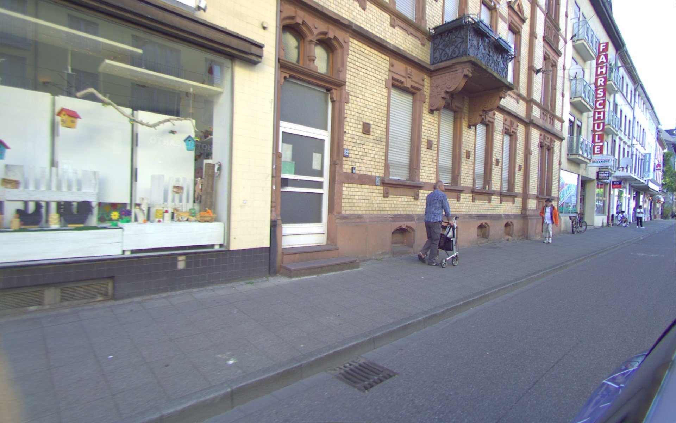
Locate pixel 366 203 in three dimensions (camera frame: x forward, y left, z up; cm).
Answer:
(751, -72, 9)

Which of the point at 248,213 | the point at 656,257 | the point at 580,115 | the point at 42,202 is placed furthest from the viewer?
the point at 580,115

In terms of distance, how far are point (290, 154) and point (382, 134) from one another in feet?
7.99

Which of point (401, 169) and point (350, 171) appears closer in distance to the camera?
point (350, 171)

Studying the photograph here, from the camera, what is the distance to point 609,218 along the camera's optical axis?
26.4m

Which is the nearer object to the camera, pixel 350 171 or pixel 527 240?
pixel 350 171

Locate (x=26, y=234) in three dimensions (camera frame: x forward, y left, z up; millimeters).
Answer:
(3641, 3194, -270)

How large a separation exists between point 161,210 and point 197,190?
1.93 feet

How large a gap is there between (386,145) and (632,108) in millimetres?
36409

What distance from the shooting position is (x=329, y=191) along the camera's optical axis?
696 cm

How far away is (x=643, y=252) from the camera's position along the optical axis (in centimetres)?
1209

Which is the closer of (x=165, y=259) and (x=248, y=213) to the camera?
(x=165, y=259)

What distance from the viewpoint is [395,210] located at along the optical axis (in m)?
8.21

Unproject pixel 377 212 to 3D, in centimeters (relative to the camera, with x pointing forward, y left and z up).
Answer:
(776, -98, -10)

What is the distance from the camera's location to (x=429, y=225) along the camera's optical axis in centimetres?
757

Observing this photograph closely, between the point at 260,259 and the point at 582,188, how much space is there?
21.8m

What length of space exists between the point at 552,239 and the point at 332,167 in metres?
10.6

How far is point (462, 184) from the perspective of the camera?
10.3 m

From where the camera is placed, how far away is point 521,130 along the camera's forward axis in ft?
44.4

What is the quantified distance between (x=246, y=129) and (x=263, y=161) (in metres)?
0.54

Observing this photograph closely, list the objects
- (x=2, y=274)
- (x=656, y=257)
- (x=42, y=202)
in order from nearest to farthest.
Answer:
(x=2, y=274), (x=42, y=202), (x=656, y=257)

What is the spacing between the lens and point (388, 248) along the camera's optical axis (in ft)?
25.9

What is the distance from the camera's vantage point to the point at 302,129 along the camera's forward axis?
647 cm
